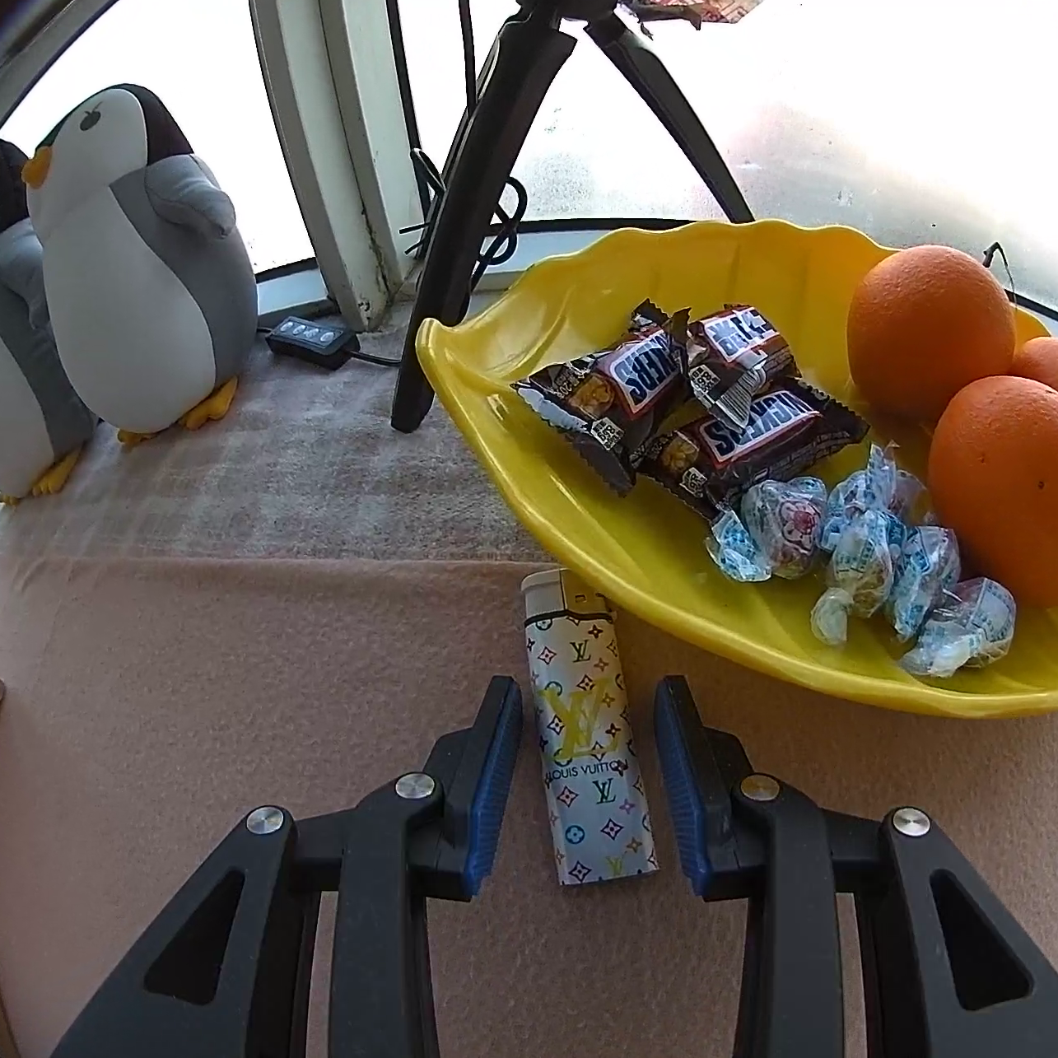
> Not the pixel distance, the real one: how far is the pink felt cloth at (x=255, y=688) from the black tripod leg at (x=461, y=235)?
Roughly 16 centimetres.
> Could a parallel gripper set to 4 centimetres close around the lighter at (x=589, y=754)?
Yes.
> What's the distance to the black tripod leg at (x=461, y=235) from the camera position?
Roughly 14 centimetres.
